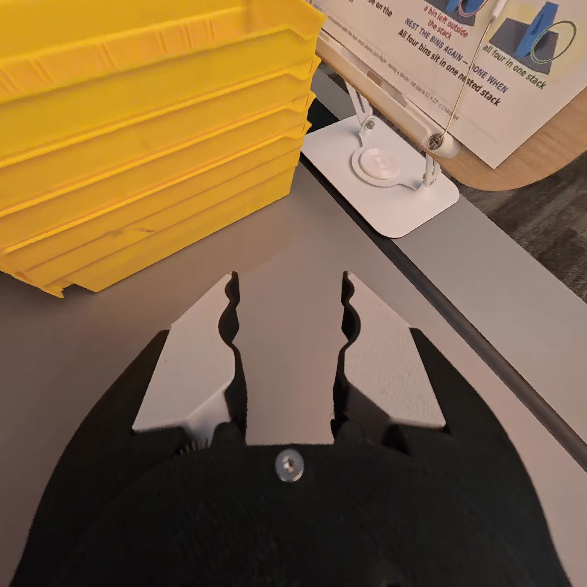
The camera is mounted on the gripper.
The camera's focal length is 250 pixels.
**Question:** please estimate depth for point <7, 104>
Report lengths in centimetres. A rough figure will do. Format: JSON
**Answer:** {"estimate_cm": 12}

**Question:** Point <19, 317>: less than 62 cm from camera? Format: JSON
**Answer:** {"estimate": true}

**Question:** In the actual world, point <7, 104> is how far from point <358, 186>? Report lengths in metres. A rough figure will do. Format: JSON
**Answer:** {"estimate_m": 0.34}

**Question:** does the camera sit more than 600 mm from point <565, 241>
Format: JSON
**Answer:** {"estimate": true}

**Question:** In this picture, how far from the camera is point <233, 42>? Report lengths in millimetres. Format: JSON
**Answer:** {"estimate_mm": 158}

